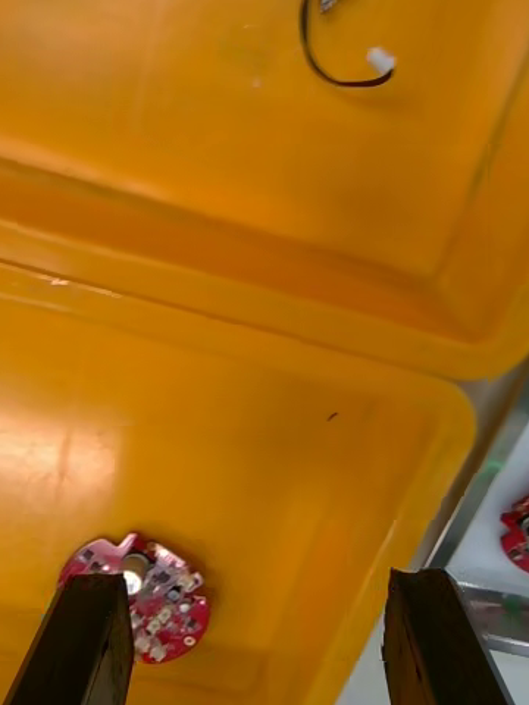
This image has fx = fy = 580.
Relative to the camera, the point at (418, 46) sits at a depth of 231 mm.
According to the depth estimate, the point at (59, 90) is 235 mm from the camera.
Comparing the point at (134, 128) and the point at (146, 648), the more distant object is the point at (146, 648).
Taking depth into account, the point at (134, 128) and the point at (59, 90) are 34 mm apart.
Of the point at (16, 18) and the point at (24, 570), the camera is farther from the point at (24, 570).
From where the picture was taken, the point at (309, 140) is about 247 mm away.
